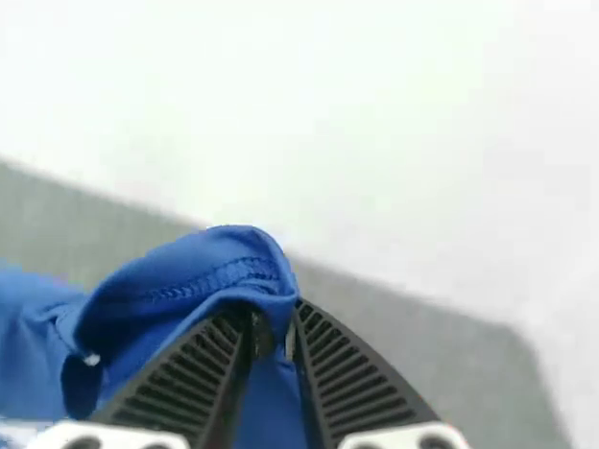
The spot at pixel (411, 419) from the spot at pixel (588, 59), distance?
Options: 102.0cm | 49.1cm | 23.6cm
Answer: 49.1cm
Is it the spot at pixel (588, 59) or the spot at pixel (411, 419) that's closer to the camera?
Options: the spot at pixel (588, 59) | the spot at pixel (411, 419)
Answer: the spot at pixel (411, 419)
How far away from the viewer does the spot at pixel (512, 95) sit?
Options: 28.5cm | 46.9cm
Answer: 46.9cm
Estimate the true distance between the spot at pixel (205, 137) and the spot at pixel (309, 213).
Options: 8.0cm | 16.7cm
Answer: 16.7cm
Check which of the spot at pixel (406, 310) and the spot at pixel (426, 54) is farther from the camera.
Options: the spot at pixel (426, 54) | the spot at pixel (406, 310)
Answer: the spot at pixel (406, 310)
